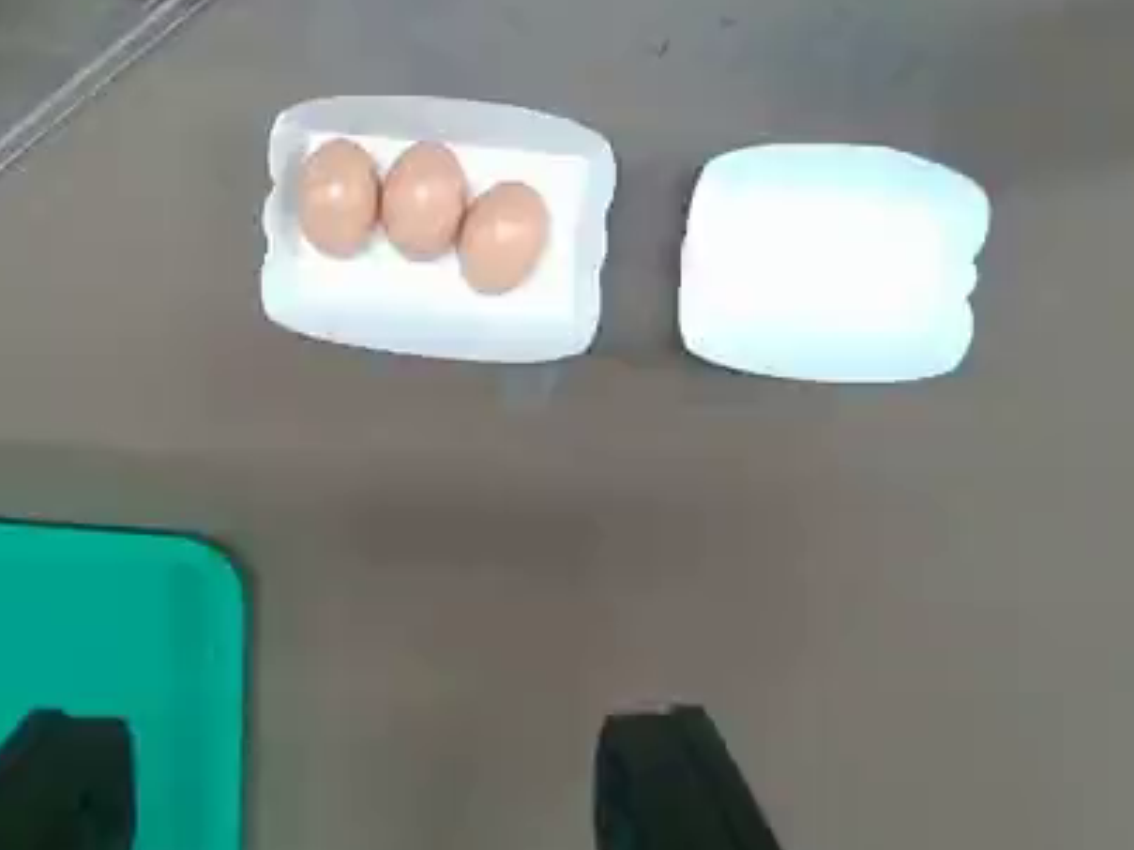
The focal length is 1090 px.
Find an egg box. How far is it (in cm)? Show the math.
Pixel: (381, 299)
Edges: (262, 209), (603, 245)
Size in pixels = sqrt((603 - 262)^2 + (245 - 209)^2) = 343 px
True size ≈ 17.2 cm
Depth = focal length * true size / size in pixels = 1090 * 17.2 / 343 = 54.7 cm
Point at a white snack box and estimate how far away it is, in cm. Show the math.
Pixel: (831, 251)
Edges: (682, 251), (974, 274)
Size in pixels = sqrt((974 - 682)^2 + (274 - 251)^2) = 293 px
True size ≈ 14.4 cm
Depth = focal length * true size / size in pixels = 1090 * 14.4 / 293 = 53.6 cm
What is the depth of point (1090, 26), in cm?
54.0
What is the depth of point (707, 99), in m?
0.553
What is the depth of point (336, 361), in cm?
58.9
